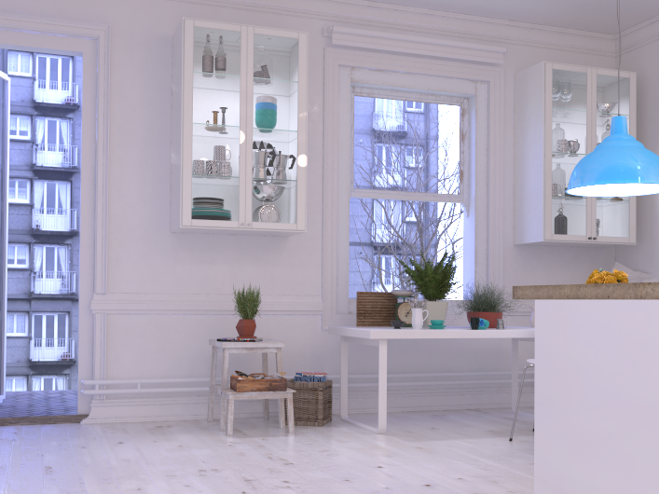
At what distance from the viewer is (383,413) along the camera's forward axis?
4.86 meters

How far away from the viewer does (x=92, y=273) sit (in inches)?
210

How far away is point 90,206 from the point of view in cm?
536

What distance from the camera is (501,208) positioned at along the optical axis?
249 inches

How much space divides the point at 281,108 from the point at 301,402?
6.19 feet

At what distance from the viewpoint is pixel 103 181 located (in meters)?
5.33

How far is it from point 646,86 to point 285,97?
9.57ft

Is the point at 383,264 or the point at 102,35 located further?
the point at 383,264

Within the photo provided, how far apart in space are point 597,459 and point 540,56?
15.7 feet

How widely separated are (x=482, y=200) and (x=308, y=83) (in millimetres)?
1606

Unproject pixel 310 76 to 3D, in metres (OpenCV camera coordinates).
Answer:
(-0.13, -1.19, 5.88)

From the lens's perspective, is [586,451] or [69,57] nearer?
[586,451]

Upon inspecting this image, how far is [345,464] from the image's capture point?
12.9 ft

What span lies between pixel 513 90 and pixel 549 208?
3.37 ft

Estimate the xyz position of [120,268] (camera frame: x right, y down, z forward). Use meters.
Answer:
(-1.36, 0.14, 5.35)

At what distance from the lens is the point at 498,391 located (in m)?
6.22

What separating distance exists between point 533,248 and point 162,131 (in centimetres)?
294

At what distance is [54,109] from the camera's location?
8.49 meters

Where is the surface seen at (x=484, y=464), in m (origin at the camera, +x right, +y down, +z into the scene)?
(0.75, 1.06, 3.98)

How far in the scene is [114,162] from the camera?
17.7 feet

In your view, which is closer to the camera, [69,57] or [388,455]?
[388,455]

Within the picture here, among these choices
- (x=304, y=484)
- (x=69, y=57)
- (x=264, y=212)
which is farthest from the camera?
(x=69, y=57)

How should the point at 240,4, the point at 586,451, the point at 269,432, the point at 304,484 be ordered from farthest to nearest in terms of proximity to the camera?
the point at 240,4 > the point at 269,432 > the point at 304,484 > the point at 586,451
